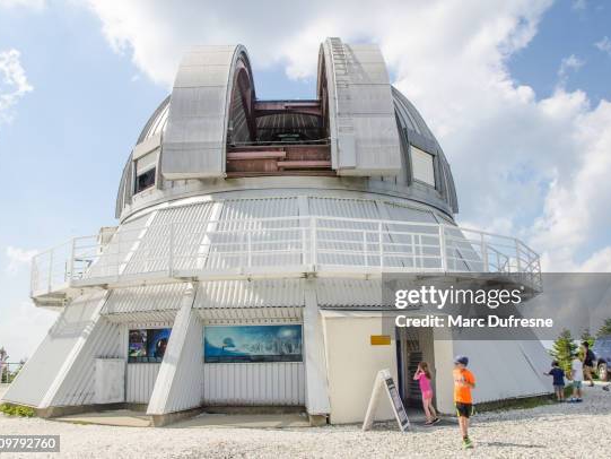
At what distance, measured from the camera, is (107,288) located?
15.3 metres

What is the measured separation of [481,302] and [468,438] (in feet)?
22.3

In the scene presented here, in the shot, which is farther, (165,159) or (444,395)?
(165,159)

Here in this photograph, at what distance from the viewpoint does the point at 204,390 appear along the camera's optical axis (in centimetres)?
1360

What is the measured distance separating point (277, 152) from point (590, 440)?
10.6 meters

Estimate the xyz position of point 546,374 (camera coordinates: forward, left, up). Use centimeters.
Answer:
(1586, -668, -403)

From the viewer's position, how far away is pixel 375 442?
32.1ft

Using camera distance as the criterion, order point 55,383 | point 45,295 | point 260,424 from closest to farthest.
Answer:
point 260,424
point 55,383
point 45,295

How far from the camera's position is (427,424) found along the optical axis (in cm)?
1162

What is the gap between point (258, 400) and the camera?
43.5 ft

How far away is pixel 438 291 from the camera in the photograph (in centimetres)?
1429

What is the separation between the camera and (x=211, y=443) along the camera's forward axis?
9.56 meters

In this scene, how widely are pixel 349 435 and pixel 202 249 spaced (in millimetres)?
6245

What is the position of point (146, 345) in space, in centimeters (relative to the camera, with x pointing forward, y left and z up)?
(1491, 409, -297)

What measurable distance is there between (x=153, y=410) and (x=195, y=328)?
2258 millimetres

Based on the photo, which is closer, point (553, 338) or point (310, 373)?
point (310, 373)

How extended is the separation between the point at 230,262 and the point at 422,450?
707 cm

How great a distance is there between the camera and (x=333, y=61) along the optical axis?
17.3m

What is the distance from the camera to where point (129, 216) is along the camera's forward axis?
19196mm

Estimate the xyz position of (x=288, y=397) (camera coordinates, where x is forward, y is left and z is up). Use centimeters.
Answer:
(1318, 39, -383)

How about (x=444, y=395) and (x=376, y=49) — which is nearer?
(x=444, y=395)

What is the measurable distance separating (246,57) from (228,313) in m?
10.00

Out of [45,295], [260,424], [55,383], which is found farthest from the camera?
[45,295]
